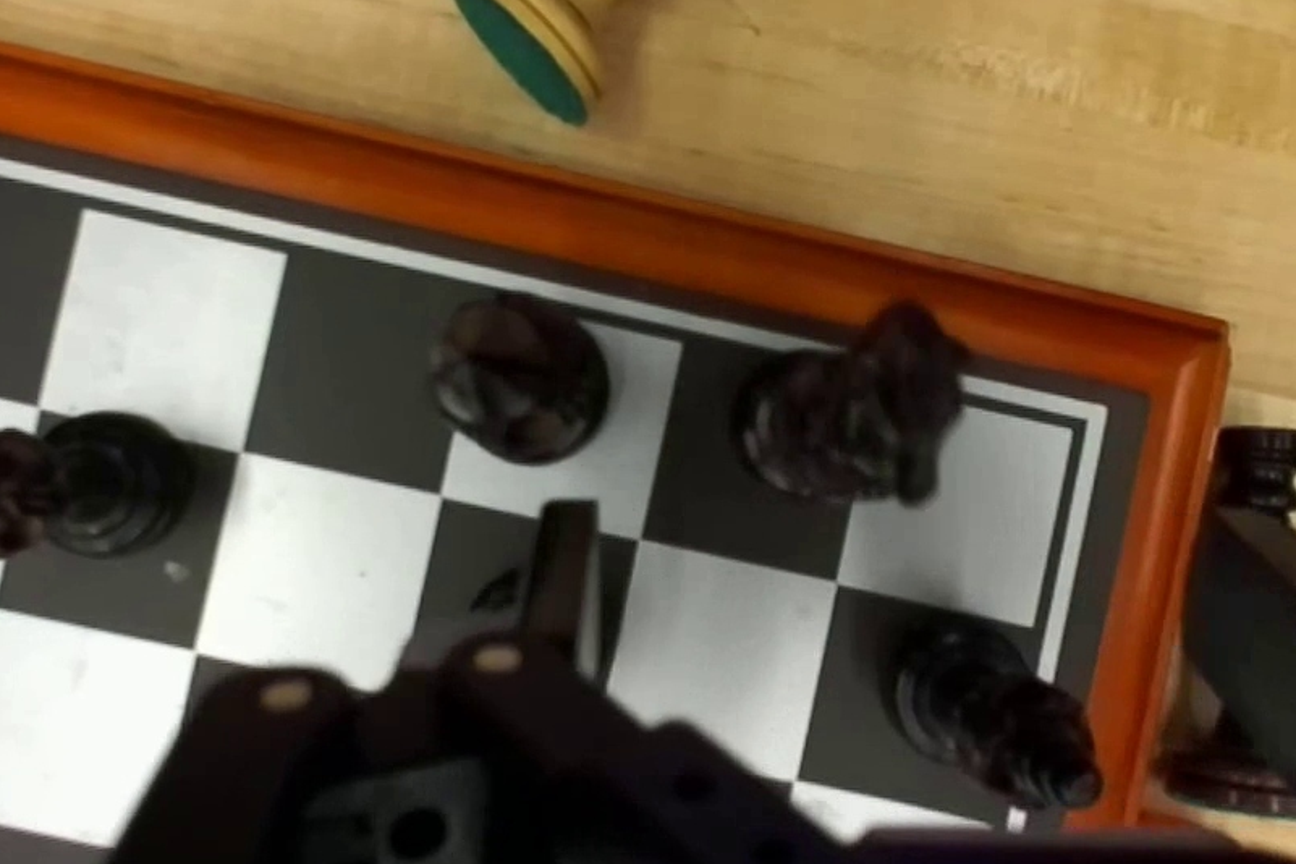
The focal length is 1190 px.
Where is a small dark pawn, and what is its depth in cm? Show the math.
Position in the image: (997, 722)
Endpoints: (971, 775), (1030, 669)
Span in pixels = sqrt((1030 - 971)**2 + (775 - 669)**2) = 121 px
Actual span ~ 1.9 cm
Depth = focal length * actual span / span in pixels = 1190 * 1.9 / 121 = 18.7 cm
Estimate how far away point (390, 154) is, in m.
0.235
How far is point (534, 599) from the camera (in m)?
0.129
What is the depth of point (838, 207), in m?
0.252
